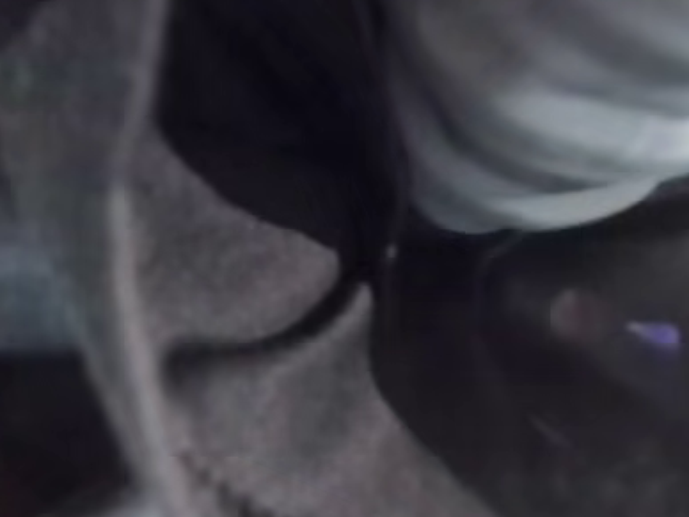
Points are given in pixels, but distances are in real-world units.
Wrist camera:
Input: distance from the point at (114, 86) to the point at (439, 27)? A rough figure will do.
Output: 2 inches
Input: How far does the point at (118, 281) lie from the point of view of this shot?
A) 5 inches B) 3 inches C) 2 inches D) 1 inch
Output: B) 3 inches
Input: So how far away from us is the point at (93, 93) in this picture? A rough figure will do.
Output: 3 inches
